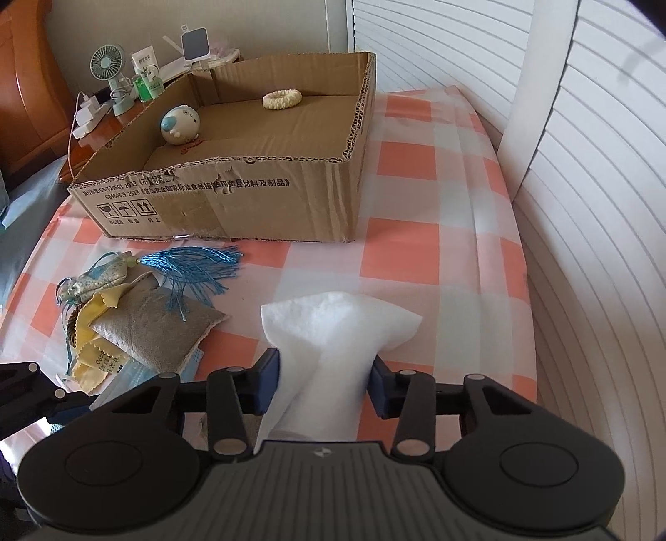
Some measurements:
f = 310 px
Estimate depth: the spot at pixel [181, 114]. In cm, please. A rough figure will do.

approx. 28 cm

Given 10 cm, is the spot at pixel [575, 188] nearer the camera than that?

no

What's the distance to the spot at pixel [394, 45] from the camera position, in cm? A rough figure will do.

approx. 51 cm

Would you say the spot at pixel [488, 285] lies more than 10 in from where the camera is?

no

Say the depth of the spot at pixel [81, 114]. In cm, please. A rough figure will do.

approx. 55 cm

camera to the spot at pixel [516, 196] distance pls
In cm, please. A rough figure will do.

approx. 29 cm

